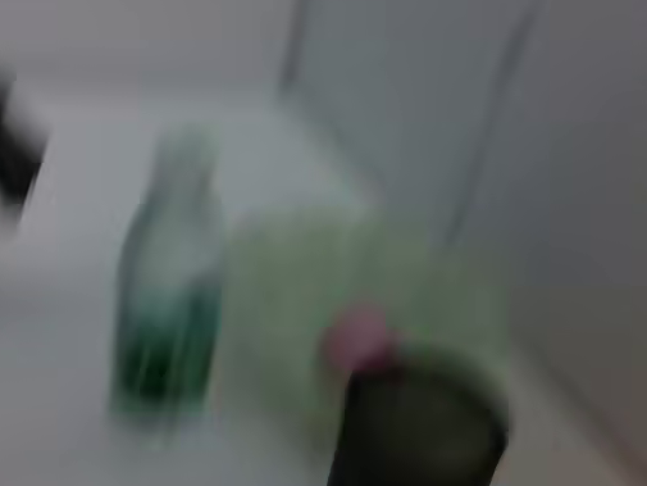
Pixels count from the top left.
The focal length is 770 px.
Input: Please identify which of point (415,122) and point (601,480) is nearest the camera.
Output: Point (601,480), I think.
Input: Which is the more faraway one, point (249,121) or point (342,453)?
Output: Looks like point (249,121).
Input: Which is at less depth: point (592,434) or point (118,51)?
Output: Point (592,434) is closer to the camera.
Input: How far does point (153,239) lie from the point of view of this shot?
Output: Roughly 0.416 meters.
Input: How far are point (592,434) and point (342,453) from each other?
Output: 0.238 meters
